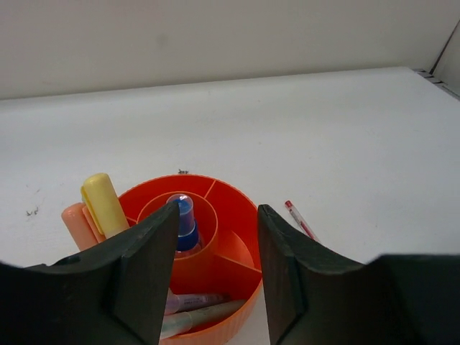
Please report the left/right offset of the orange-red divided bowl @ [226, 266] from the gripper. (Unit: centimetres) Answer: 0.5 right
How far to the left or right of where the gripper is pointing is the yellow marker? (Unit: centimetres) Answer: 8.6 left
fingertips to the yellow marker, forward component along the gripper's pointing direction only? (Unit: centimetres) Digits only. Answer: 3.5
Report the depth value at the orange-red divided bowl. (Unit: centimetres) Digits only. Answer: 22.3
